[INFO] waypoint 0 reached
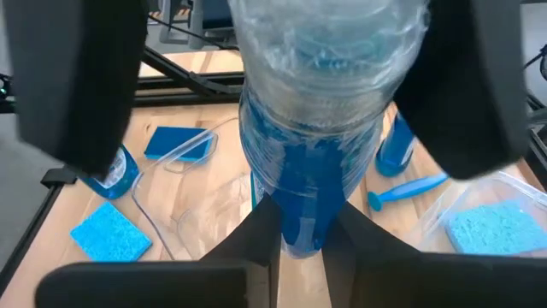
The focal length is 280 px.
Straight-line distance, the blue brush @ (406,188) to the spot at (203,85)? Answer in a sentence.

The spot at (203,85) lies at a distance from the blue brush @ (406,188) of about 14.9 inches.

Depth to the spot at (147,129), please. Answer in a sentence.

The distance from the camera to the spot at (147,129) is 20.3 inches.

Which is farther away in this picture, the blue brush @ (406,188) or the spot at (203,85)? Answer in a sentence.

Of the two, the blue brush @ (406,188) and the spot at (203,85), the farther is the spot at (203,85).

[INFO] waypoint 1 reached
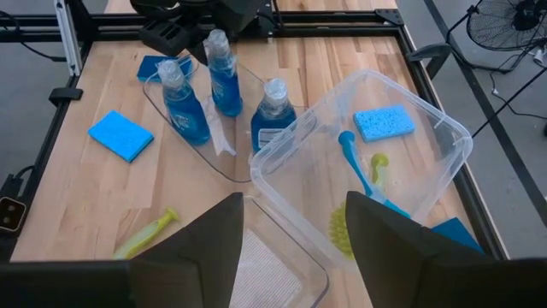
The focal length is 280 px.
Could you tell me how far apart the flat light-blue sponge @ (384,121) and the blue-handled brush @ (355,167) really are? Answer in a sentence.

The distance of the flat light-blue sponge @ (384,121) from the blue-handled brush @ (355,167) is about 7.6 inches.

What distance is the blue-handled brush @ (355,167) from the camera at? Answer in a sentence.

The image puts the blue-handled brush @ (355,167) at a depth of 15.5 inches.

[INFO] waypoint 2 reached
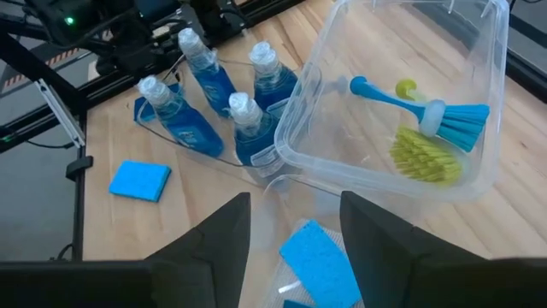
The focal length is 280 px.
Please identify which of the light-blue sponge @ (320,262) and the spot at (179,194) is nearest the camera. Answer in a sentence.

The nearer to the camera, of the light-blue sponge @ (320,262) and the spot at (179,194), is the light-blue sponge @ (320,262).

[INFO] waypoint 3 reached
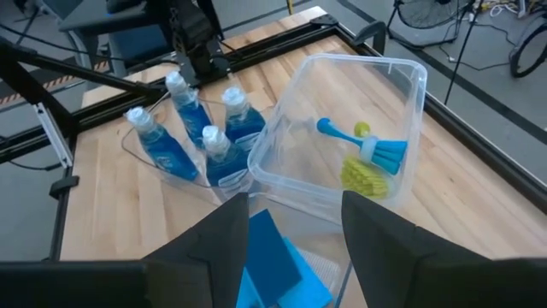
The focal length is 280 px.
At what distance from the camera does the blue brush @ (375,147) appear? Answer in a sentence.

The estimated depth of the blue brush @ (375,147) from the camera is 12.0 inches.

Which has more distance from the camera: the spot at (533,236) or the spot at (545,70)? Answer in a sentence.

Between the spot at (545,70) and the spot at (533,236), the object deeper in the scene is the spot at (545,70).

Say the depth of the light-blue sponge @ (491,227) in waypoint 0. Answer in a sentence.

In camera coordinates, the light-blue sponge @ (491,227) in waypoint 0 has a depth of 13.4 inches.

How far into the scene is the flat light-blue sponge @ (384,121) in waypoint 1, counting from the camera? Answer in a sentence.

From where the picture was taken, the flat light-blue sponge @ (384,121) in waypoint 1 is about 21.1 inches away.

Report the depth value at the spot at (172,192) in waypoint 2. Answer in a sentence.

The spot at (172,192) in waypoint 2 is at a depth of 18.5 inches.

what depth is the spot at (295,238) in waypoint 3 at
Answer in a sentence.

Measured from the camera, the spot at (295,238) in waypoint 3 is 16.9 inches away.

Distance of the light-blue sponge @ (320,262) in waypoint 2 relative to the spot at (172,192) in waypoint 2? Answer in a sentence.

Measured in 3D, the distance from the spot at (172,192) in waypoint 2 to the light-blue sponge @ (320,262) in waypoint 2 is 10.7 inches.

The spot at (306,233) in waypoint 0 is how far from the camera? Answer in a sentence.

From where the picture was taken, the spot at (306,233) in waypoint 0 is about 3.6 inches away.

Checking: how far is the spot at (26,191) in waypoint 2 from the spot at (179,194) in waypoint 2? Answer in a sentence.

The real-world distance between the spot at (26,191) in waypoint 2 and the spot at (179,194) in waypoint 2 is approximately 81.4 inches.

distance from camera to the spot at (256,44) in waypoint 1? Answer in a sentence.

The depth of the spot at (256,44) in waypoint 1 is 25.6 inches.

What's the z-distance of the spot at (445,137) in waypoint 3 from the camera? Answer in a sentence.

The spot at (445,137) in waypoint 3 has a depth from the camera of 19.3 inches.

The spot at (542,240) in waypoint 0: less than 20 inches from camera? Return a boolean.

True

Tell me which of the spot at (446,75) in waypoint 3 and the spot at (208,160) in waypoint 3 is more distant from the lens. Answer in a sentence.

As for the spot at (446,75) in waypoint 3 and the spot at (208,160) in waypoint 3, the farther away is the spot at (446,75) in waypoint 3.

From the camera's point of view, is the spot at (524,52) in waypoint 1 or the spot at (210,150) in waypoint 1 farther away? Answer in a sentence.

Between the spot at (210,150) in waypoint 1 and the spot at (524,52) in waypoint 1, the object deeper in the scene is the spot at (524,52) in waypoint 1.

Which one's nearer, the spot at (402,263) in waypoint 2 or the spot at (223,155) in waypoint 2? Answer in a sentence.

Looking at the spot at (402,263) in waypoint 2 and the spot at (223,155) in waypoint 2, what sits nearer the lens is the spot at (402,263) in waypoint 2.

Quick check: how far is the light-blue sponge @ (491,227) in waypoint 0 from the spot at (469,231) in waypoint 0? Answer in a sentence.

In the real scene, the light-blue sponge @ (491,227) in waypoint 0 and the spot at (469,231) in waypoint 0 are separated by 1.1 inches, point to point.

